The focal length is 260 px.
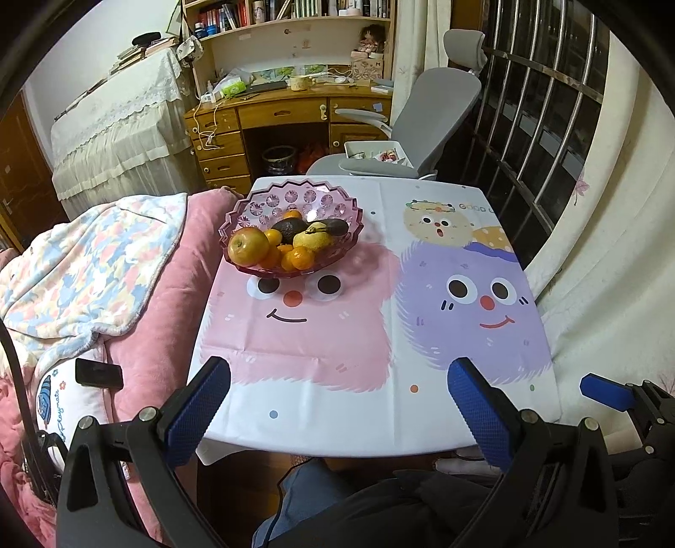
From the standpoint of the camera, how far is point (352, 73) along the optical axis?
1229 mm

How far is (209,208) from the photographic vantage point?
79.8 cm

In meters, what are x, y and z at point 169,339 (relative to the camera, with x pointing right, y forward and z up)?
(-0.429, 0.561, -0.138)

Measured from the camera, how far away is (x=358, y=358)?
39.2 cm

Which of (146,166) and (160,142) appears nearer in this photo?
(160,142)

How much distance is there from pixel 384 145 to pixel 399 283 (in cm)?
83.8

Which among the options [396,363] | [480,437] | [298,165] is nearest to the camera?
[480,437]

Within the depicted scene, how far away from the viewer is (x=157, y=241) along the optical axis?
0.715 m

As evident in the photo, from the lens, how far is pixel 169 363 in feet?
1.760

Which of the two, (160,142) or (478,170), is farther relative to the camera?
(160,142)

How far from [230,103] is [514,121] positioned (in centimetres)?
132.7

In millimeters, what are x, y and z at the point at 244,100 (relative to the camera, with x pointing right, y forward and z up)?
(-483, 1058, 979)

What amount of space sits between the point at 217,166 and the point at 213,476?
168.0cm

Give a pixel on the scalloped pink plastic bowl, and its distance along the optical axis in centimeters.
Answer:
(338,202), 52.8 centimeters

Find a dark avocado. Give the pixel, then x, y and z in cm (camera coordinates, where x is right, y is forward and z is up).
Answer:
[289,229], at (-8.8, 48.0, 10.8)

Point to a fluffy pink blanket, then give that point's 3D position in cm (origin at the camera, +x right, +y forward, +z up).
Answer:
[169, 270], at (-49.7, 66.1, 4.7)

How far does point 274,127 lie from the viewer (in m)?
1.536

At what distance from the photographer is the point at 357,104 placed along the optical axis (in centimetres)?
109.5

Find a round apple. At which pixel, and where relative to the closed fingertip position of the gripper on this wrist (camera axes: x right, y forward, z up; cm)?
(248,251), offset (-13.2, 24.5, 8.7)

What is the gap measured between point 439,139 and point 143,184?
5.654 ft

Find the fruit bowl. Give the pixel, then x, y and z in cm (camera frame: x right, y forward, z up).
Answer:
(291, 202), at (-10.0, 55.9, 18.7)

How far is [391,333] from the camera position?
0.415 m

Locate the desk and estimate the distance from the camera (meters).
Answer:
(279, 114), 1.138 meters
